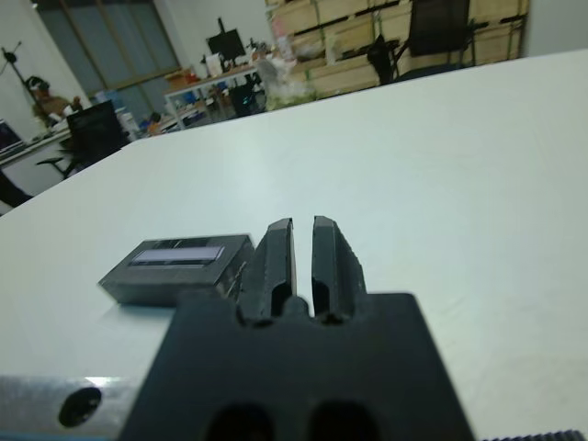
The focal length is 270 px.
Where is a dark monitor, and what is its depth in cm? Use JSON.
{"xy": [225, 43], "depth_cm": 336.7}
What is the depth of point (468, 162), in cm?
26.0
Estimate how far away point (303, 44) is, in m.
2.504
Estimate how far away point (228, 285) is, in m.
0.189
